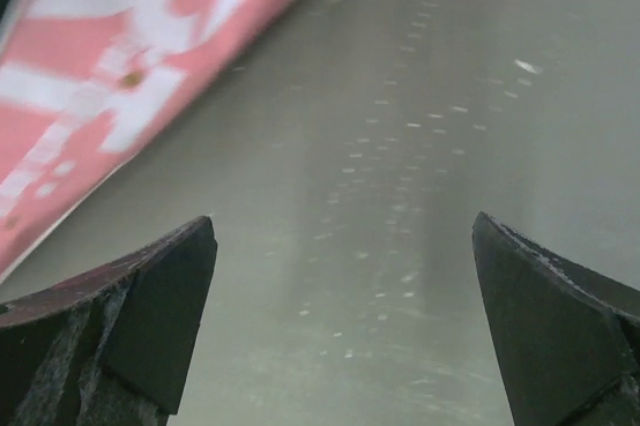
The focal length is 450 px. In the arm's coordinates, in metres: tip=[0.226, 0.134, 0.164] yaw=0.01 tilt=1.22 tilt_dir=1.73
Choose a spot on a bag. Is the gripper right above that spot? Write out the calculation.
Bag: at (126, 21)
Going straight down, the gripper lands at: (439, 266)
Error right in the image ~ -0.156 m
Error up in the image ~ 0.139 m
Image right, in the arm's axes = (cos(yaw), sin(yaw)) = (cos(0.01), sin(0.01)) = (1.000, 0.010)
Image up, in the arm's axes = (-sin(yaw), cos(yaw)) = (-0.010, 1.000)
Move = error right * image right + error up * image up = -0.156 * (1.000, 0.010) + 0.139 * (-0.010, 1.000) = (-0.157, 0.137) m
New position = tip + move = (0.226, 0.134) + (-0.157, 0.137) = (0.069, 0.271) m
Distance to move = sqrt((-0.157)**2 + 0.137**2) = 0.208 m
Lined up (within 0.02 m)? 0.208 >= 0.02, so no
